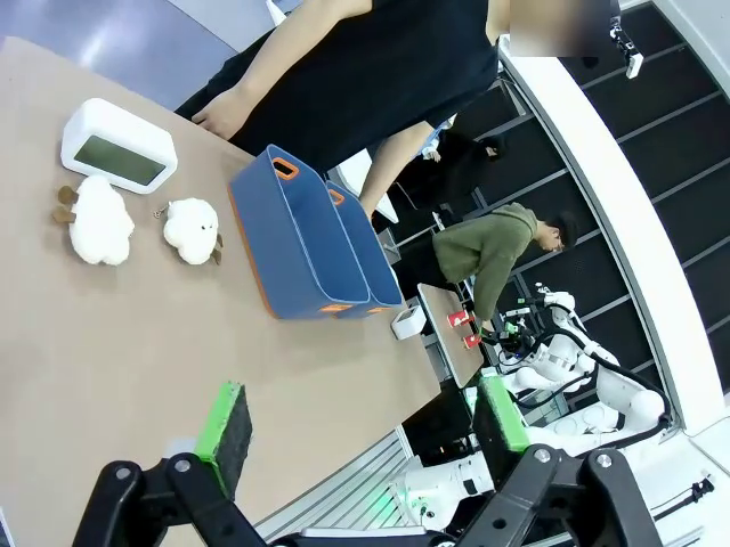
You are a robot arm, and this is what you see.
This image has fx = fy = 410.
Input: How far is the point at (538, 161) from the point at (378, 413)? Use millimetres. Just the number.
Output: 3648
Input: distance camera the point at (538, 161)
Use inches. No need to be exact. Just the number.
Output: 145
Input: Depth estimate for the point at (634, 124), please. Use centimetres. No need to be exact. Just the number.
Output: 324
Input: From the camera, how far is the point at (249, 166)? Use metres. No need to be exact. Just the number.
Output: 0.62
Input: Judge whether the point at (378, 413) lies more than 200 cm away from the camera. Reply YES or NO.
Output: NO.
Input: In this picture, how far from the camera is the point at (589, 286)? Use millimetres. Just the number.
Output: 3528
